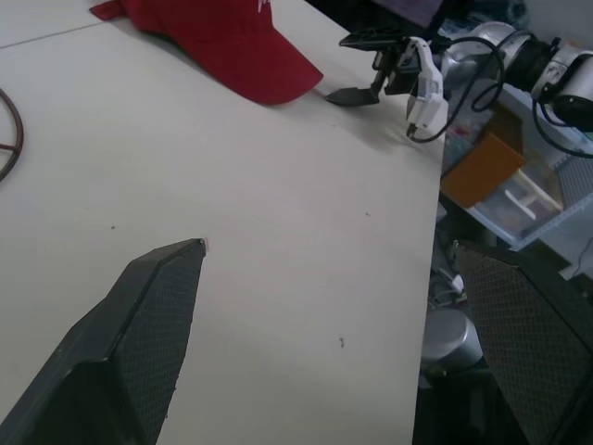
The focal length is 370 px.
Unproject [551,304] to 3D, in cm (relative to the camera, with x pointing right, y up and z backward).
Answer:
(4.6, -1.4, -6.5)

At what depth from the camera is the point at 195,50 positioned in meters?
0.36

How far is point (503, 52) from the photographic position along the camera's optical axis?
0.43 m

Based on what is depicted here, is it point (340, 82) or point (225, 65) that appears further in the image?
point (340, 82)

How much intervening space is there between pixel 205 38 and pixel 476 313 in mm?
366

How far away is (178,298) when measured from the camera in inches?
3.15

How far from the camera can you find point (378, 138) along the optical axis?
45.3 cm

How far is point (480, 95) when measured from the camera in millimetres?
496

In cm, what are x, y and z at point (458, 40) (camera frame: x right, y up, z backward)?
(19.7, 22.6, -44.0)

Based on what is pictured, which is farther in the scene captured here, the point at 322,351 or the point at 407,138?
the point at 407,138

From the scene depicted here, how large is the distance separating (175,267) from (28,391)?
33mm

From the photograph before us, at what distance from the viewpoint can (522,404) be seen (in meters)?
0.07

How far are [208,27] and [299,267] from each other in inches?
10.21

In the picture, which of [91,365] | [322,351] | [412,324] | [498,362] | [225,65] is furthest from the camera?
[225,65]

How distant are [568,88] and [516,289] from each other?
1.497 ft

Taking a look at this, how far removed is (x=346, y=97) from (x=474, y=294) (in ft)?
1.33

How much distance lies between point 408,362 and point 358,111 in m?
0.32

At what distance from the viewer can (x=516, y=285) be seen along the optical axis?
75 millimetres

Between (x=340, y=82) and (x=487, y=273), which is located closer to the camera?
(x=487, y=273)

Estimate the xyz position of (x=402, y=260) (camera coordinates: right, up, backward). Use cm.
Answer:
(9.6, -3.3, -33.1)

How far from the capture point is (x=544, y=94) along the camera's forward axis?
428 mm

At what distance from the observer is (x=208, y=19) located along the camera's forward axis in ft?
1.16

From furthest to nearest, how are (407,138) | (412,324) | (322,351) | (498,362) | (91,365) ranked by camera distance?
(407,138) → (412,324) → (322,351) → (498,362) → (91,365)
